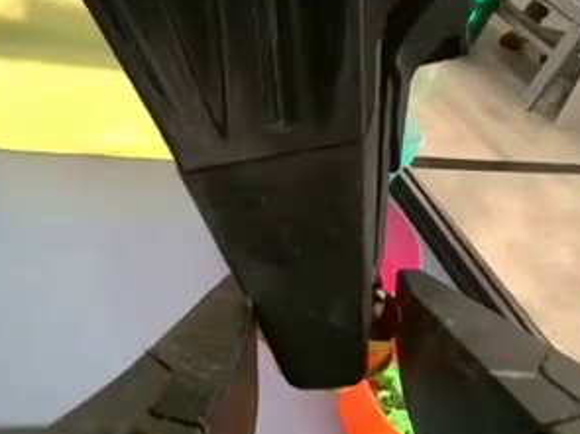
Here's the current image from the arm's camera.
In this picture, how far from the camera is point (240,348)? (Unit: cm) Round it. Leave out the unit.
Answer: 8
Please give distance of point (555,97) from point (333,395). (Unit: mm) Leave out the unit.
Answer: 3287
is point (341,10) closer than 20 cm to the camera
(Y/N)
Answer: Y
